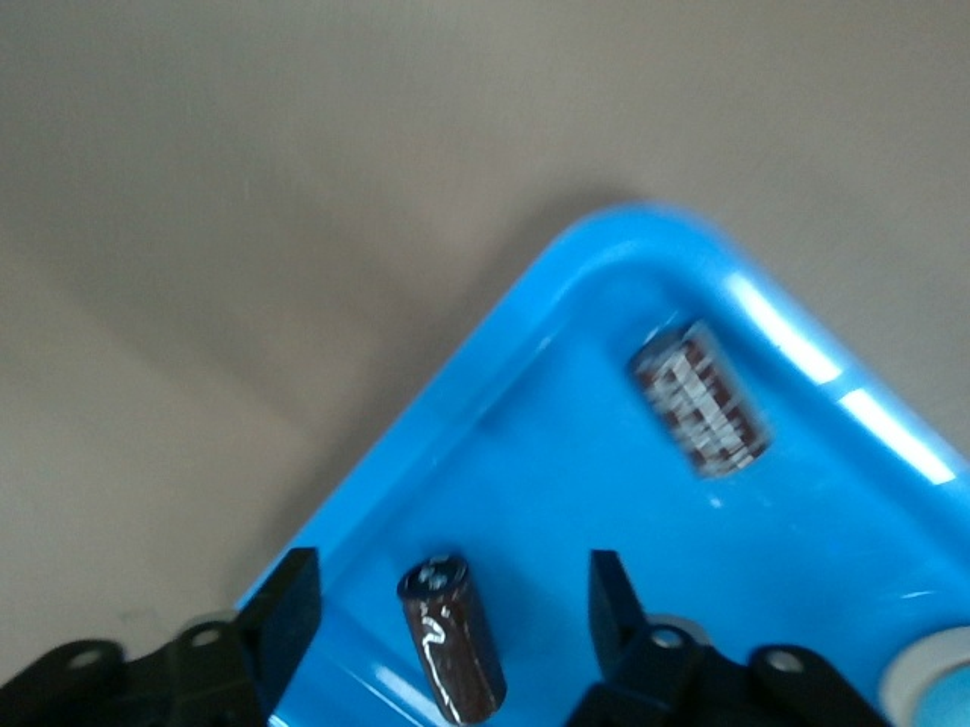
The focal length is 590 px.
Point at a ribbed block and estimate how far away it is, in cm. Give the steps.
Position in the image: (700, 397)
Edge pixels: (658, 335), (739, 468)
Apparent size = √((739 − 658)² + (468 − 335)²) = 156 px
Physical size ≈ 5.1 cm
Distance from the camera = focal length × physical size / apparent size = 590 × 5.1 / 156 = 19.3 cm
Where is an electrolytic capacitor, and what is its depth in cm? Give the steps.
Position in the image: (452, 638)
Edge pixels: (419, 653), (489, 629)
Apparent size = √((489 − 419)² + (653 − 629)²) = 74 px
Physical size ≈ 2.9 cm
Distance from the camera = focal length × physical size / apparent size = 590 × 2.9 / 74 = 23.1 cm
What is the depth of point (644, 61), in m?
0.189
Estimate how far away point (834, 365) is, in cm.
17.8
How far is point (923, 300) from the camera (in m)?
0.198
